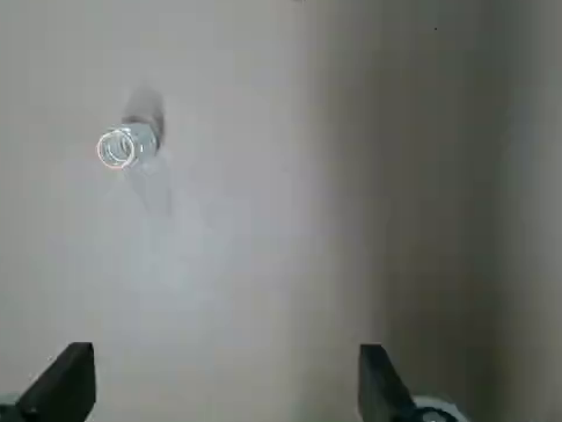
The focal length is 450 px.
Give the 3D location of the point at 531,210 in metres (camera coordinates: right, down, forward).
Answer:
(0.342, -0.001, 0.634)

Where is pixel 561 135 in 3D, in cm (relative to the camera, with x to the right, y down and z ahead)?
(37.0, -10.1, 61.3)

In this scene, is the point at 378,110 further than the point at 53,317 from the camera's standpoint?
No

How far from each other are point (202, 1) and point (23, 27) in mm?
232

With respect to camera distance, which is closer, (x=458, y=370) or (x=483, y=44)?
(x=483, y=44)

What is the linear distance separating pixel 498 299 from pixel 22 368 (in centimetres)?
70.6

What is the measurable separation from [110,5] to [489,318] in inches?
26.43

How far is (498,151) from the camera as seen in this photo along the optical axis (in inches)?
24.17

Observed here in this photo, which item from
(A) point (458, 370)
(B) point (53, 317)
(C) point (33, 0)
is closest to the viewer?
(C) point (33, 0)

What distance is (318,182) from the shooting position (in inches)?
24.08

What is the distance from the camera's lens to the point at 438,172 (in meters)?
0.616

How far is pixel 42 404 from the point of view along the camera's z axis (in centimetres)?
10.5

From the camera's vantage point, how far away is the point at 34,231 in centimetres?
60.8

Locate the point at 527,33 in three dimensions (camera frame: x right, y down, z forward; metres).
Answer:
(0.313, -0.226, 0.583)

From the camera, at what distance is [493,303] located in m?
0.660

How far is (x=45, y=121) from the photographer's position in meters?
0.577

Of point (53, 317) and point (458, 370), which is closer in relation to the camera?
point (53, 317)

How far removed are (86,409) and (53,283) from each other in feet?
1.840

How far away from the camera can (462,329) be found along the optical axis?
66.7cm

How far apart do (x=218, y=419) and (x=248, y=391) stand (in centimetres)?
6.7

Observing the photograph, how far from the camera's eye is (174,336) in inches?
25.60

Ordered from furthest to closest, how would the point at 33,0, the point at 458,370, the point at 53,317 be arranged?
the point at 458,370 > the point at 53,317 > the point at 33,0

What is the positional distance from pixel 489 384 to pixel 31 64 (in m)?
0.788
